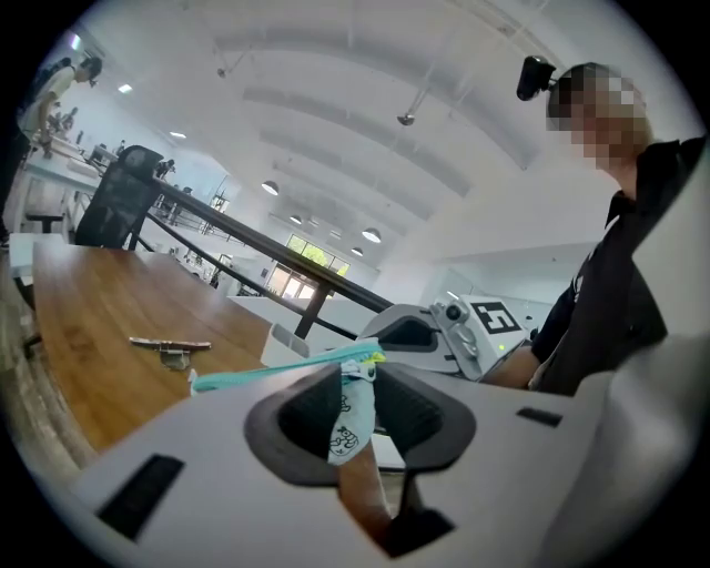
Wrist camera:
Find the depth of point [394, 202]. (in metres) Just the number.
4.22
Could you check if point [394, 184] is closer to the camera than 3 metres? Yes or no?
No
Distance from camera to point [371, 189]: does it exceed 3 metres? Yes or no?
Yes
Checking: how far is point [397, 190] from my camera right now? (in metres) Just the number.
3.84
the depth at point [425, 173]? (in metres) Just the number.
2.93
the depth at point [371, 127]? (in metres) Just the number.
2.41
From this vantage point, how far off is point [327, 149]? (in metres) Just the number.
3.43
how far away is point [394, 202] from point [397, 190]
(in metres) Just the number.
0.41
